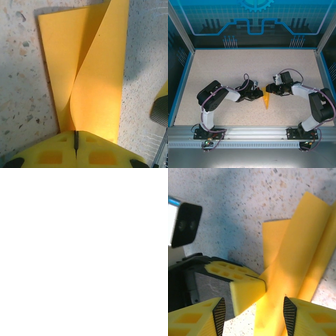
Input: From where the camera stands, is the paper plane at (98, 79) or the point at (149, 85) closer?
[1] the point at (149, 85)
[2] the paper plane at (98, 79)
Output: 2
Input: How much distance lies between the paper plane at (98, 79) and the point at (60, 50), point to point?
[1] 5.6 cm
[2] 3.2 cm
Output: 2
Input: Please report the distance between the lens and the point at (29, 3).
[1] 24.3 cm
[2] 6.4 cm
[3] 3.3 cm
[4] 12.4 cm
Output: 2
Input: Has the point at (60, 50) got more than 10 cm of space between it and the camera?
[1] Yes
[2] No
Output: 2
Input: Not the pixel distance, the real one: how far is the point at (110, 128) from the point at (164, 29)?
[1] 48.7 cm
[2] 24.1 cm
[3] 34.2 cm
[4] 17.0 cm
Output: 2
